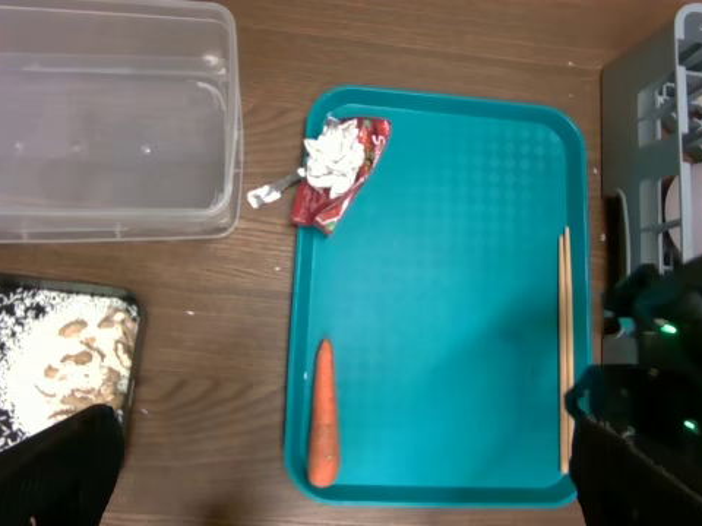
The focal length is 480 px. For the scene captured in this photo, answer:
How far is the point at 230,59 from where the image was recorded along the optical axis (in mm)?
391

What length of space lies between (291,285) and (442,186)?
18.9 cm

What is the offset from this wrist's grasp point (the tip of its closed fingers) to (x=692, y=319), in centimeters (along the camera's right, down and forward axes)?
(16.6, -0.7, 13.2)

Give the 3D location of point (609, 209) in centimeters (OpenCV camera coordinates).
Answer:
(28.4, -5.9, 52.2)

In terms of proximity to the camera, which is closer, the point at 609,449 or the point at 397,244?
the point at 609,449

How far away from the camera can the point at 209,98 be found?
0.483 meters

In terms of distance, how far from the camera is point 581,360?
483mm

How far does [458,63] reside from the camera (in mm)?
530

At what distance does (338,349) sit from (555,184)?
11.60 inches

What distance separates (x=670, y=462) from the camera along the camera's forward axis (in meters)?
0.072

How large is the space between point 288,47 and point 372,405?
38.3 centimetres

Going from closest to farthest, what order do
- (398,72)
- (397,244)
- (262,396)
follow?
(262,396)
(397,244)
(398,72)

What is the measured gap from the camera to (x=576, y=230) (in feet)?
1.655

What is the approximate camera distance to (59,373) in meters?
0.422

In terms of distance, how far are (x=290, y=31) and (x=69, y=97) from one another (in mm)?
235

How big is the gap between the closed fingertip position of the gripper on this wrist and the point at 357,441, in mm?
383

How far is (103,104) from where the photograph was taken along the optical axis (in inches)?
18.49

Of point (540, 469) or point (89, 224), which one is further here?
point (540, 469)

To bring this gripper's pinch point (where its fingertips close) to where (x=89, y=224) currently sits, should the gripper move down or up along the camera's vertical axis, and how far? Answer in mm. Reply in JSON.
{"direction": "up", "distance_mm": 67}

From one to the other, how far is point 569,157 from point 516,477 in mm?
341

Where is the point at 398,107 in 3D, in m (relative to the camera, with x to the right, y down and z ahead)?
(0.051, -0.166, 0.509)

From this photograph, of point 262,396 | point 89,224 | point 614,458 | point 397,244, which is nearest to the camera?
point 614,458

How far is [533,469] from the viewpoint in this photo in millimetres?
467

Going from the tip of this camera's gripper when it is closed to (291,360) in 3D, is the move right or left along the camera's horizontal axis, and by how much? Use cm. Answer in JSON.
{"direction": "left", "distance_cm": 5.4}

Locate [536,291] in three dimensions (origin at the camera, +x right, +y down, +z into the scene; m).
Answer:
(0.193, 0.030, 0.496)

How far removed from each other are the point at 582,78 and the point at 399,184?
25.8 cm

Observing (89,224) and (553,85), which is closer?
(89,224)
